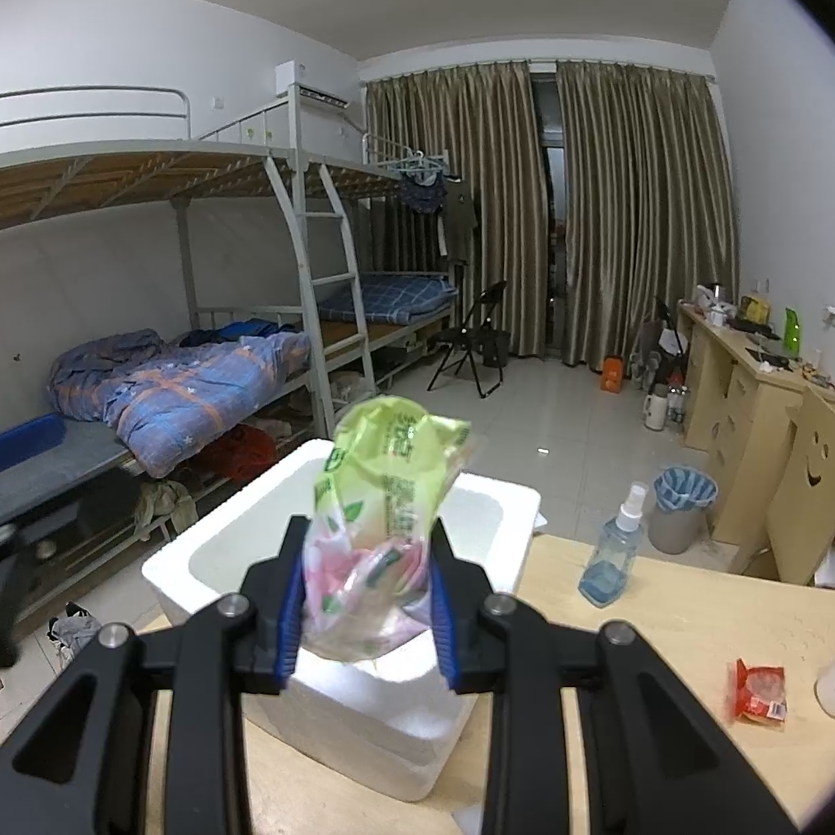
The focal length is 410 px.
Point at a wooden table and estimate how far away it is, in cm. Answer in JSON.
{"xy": [664, 635], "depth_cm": 26.1}
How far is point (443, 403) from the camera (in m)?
2.603
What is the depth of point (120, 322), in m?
1.891
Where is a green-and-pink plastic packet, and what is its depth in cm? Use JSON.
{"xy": [384, 535], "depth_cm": 9.6}
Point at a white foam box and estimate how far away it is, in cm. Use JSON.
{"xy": [364, 716], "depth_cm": 12.2}
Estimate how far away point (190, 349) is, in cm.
175.2
